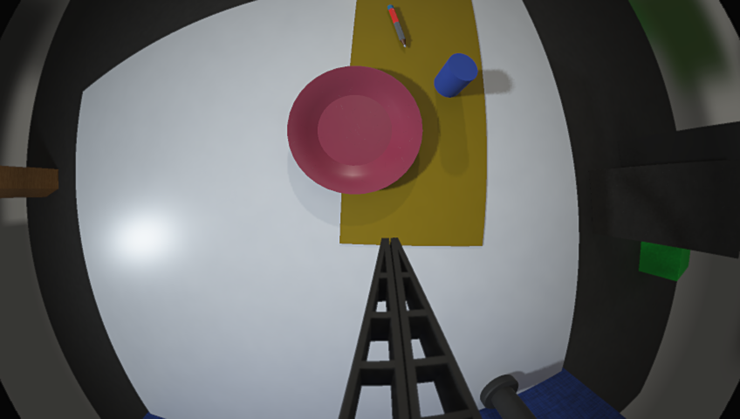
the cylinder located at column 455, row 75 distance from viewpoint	301 millimetres
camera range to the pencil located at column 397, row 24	348 millimetres
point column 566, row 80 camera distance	1334 millimetres
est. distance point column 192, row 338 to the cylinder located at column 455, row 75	634 millimetres
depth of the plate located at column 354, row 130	358 millimetres
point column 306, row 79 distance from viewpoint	355 millimetres
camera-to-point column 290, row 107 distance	355 millimetres
